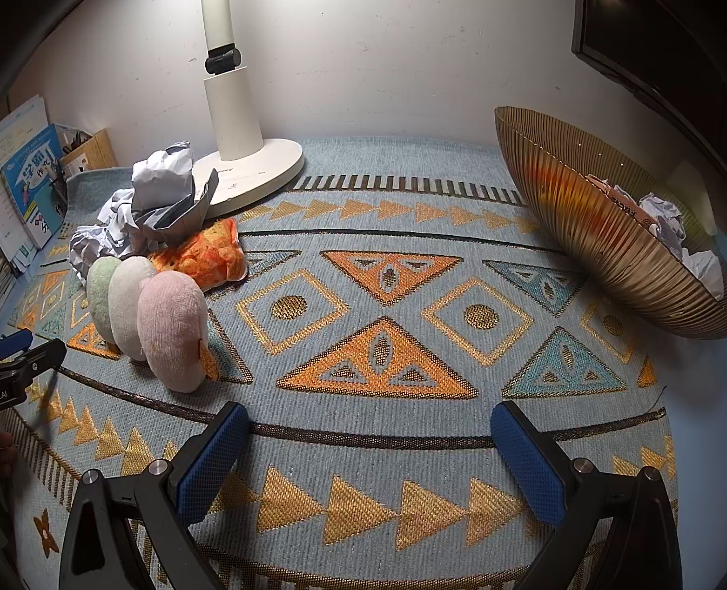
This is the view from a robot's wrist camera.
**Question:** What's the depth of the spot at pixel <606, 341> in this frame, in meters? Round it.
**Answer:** Around 0.12 meters

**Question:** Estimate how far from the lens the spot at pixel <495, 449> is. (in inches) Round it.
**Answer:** Around 4 inches

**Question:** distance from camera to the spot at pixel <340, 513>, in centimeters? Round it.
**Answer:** Around 8 centimeters

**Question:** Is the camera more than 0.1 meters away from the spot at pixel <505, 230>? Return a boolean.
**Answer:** True

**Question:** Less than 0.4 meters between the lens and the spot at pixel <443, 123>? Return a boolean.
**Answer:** True

